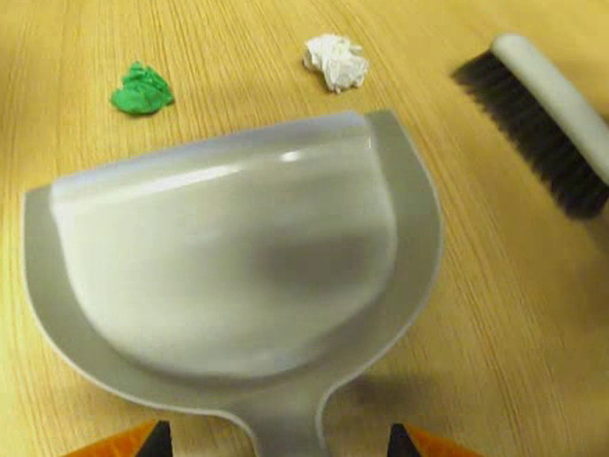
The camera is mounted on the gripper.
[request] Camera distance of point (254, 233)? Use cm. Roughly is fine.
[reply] 22 cm
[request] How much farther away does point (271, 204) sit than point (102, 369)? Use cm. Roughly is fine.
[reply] 6 cm
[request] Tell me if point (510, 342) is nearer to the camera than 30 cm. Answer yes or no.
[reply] yes
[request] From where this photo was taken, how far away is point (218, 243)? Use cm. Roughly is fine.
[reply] 22 cm
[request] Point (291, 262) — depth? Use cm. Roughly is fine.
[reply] 21 cm
